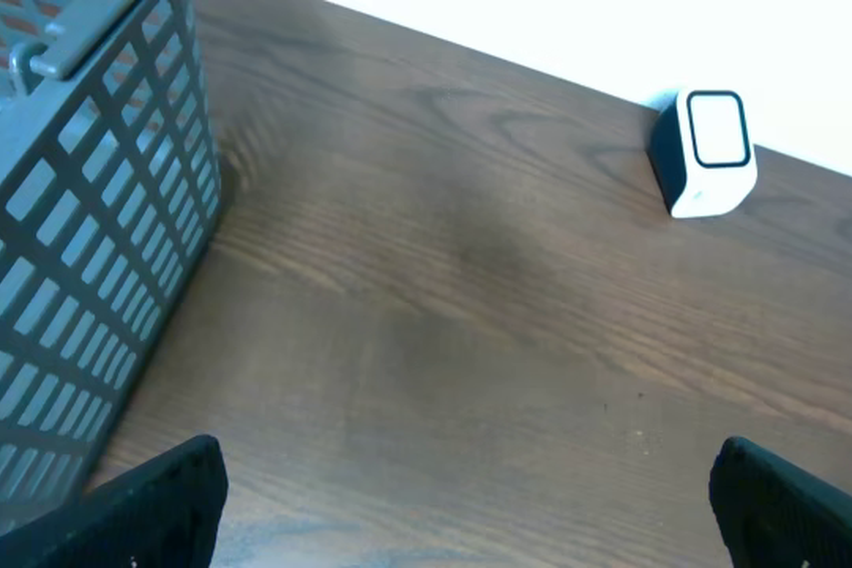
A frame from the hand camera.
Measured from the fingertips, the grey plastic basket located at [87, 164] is 242 mm away.
